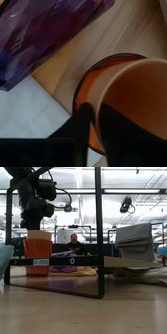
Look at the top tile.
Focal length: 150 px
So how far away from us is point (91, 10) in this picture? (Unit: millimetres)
Approx. 157 mm
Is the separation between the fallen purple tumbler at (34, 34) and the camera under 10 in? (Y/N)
Y
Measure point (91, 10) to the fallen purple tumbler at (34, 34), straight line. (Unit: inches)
Approx. 2.5 in
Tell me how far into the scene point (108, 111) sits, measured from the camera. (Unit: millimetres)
Approx. 88 mm
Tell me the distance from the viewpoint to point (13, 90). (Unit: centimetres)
Approx. 20.7 cm
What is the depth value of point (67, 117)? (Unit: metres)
Approx. 0.229 m
